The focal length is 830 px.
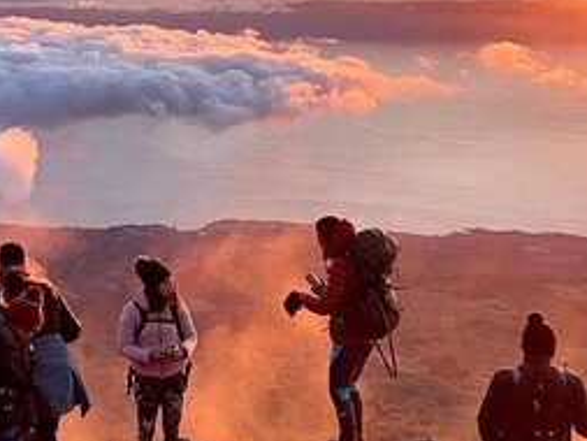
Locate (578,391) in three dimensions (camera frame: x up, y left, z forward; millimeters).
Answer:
(-1744, -2823, 9002)

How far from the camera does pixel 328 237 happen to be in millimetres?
9653

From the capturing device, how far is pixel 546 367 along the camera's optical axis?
8.95 meters

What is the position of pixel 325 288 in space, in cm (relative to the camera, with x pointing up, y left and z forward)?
(-80, -33, 969)

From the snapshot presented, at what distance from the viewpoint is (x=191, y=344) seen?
31.3 ft

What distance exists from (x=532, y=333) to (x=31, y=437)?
5225mm

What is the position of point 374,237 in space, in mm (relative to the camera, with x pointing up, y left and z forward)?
(-221, -875, 9737)

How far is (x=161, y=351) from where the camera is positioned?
929 cm

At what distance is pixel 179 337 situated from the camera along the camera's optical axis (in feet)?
30.8

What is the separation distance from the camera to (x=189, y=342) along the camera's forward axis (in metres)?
9.55

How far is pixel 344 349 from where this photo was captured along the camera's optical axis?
982cm

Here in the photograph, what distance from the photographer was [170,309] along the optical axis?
9360mm

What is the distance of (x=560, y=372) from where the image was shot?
9.01 meters
